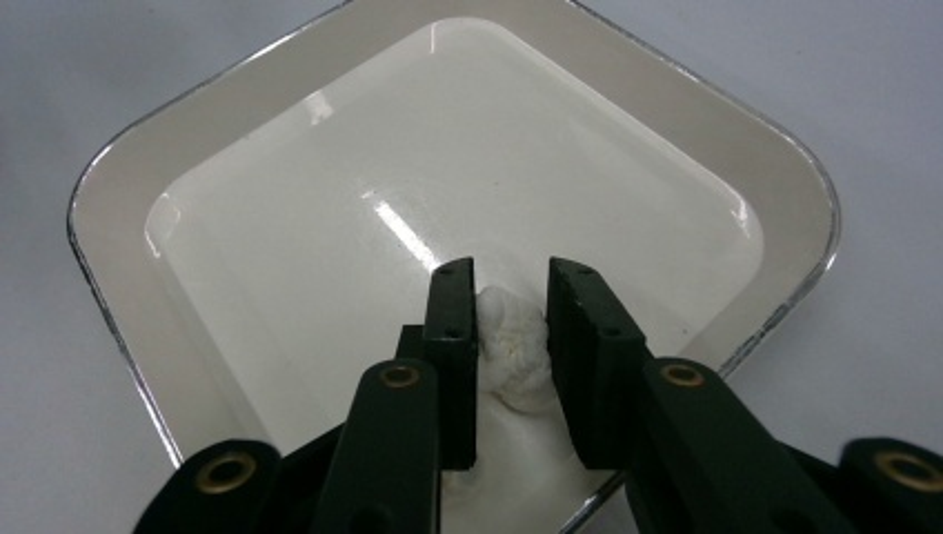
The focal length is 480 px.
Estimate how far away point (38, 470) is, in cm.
11.1
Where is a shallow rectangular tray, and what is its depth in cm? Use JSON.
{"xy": [437, 132], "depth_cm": 14.6}
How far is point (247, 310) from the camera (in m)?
0.124
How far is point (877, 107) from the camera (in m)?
0.139
